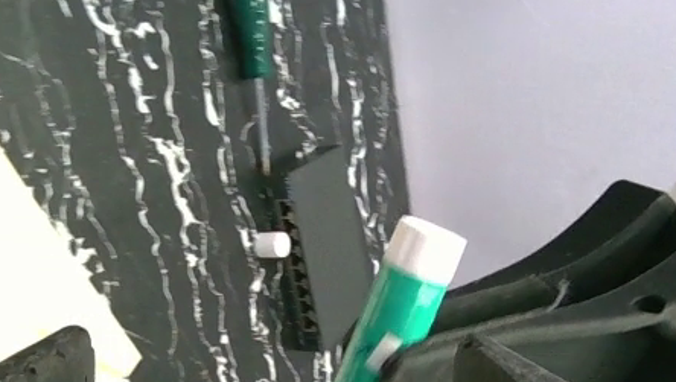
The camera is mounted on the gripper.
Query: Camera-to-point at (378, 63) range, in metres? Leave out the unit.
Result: 0.745
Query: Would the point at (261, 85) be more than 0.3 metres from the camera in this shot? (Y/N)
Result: Y
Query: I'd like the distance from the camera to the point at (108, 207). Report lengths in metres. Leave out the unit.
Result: 0.384
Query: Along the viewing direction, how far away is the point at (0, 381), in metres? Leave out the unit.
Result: 0.098
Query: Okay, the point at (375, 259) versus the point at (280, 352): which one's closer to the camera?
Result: point at (280, 352)
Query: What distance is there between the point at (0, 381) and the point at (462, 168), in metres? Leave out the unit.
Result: 0.738
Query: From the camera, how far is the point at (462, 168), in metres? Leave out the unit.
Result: 0.807
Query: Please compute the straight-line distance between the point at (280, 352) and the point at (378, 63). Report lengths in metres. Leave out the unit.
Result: 0.353
